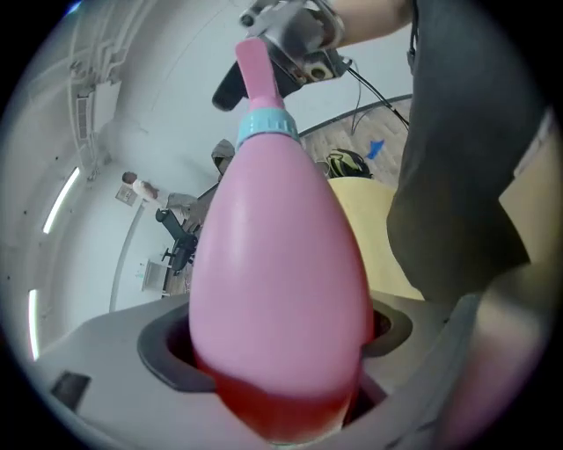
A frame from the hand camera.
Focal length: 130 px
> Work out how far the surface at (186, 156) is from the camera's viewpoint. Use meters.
Estimated at 2.71m.
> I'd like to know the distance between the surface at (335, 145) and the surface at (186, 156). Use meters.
My estimate is 3.36m.
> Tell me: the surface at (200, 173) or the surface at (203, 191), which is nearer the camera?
The surface at (200, 173) is closer to the camera.
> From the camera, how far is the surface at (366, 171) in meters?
Depth: 1.18m.
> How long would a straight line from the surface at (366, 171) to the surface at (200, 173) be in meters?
It comes to 3.84m.
